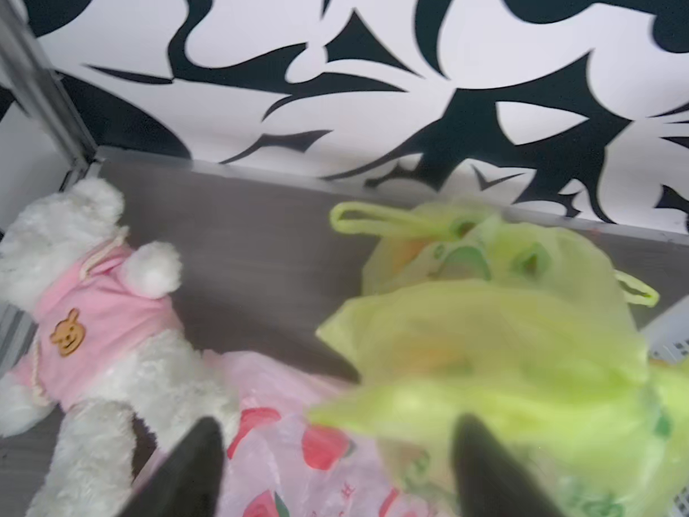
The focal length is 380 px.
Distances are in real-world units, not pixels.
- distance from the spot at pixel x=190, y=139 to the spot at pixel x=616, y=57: 50.7 centimetres
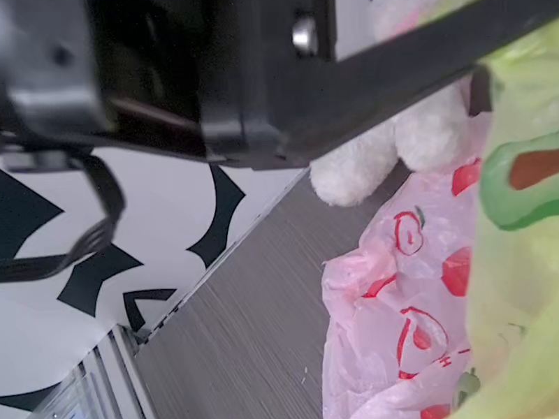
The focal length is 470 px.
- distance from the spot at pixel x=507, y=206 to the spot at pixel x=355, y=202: 37.6 centimetres
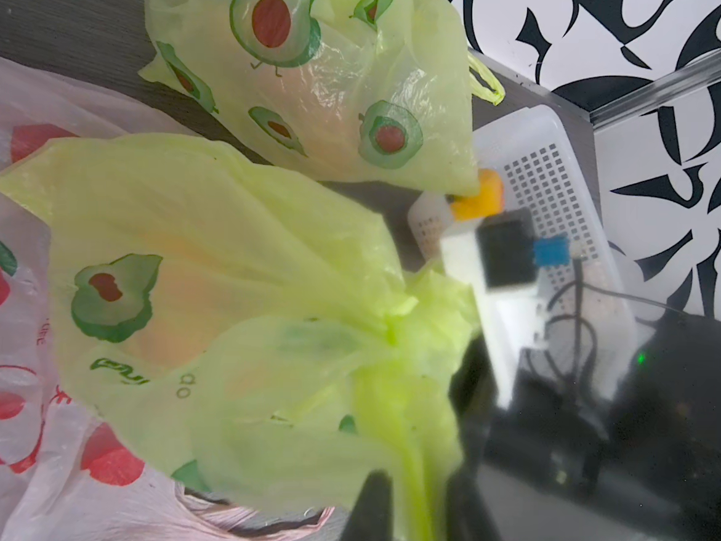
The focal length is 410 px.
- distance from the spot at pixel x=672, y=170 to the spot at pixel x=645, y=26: 25.3 centimetres
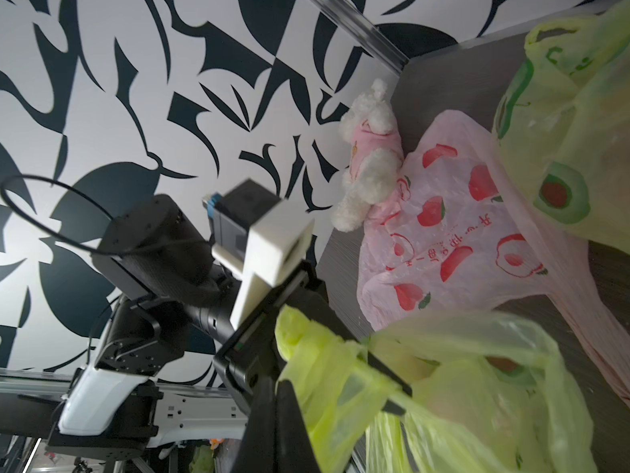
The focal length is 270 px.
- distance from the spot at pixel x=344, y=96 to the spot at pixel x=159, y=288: 66.8 centimetres
